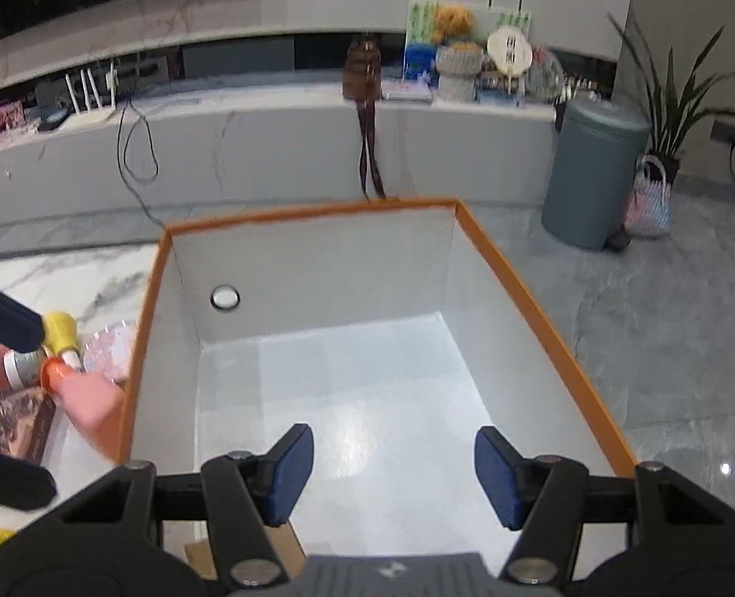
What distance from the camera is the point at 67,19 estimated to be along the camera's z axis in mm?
1169

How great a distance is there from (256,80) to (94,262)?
3.927ft

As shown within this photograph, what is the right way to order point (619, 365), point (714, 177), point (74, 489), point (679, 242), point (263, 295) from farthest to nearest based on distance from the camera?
point (714, 177)
point (679, 242)
point (619, 365)
point (263, 295)
point (74, 489)

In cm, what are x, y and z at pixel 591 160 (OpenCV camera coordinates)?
(57.3, -36.7, 109.0)

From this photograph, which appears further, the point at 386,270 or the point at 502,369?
the point at 386,270

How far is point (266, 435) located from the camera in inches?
12.22

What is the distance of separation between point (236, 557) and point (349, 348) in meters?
0.32

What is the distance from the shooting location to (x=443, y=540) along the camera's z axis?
25.5 centimetres

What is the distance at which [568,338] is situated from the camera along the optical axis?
0.98 meters

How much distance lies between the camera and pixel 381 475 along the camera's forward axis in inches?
11.41

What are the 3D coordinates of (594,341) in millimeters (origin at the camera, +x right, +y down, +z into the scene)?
(509, 94, 973)

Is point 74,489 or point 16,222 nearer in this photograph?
point 74,489

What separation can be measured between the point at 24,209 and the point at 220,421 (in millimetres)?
1583

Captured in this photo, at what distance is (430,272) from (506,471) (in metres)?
0.28

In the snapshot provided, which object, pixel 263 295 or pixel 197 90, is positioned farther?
pixel 197 90

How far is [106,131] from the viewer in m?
1.21

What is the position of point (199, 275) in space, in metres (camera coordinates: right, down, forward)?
(-0.122, -0.017, 0.328)

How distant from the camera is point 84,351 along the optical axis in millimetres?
368

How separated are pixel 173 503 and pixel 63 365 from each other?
29.7 centimetres

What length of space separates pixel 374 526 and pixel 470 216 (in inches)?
8.38

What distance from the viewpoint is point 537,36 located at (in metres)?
1.29

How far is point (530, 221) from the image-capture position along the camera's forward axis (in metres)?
1.35

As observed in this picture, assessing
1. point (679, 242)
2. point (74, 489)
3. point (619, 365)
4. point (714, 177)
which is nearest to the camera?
point (74, 489)
